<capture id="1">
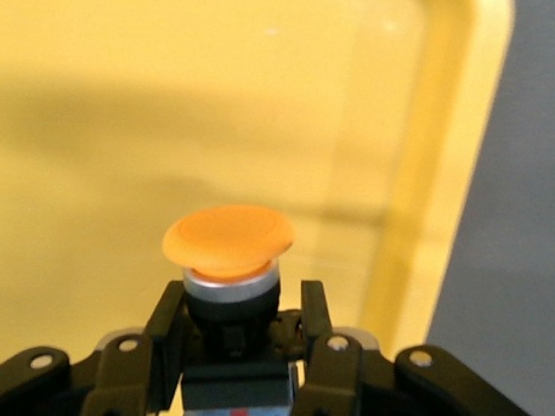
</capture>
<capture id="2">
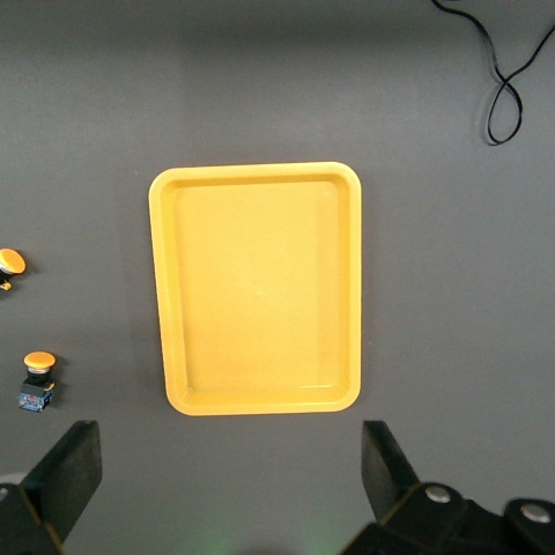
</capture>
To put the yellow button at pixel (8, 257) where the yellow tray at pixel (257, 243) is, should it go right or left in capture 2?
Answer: right
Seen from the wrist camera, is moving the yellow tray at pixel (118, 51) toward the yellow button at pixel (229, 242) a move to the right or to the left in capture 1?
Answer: right
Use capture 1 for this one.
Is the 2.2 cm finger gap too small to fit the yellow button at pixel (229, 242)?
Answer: yes
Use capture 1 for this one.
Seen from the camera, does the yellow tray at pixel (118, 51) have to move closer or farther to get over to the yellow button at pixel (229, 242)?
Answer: closer
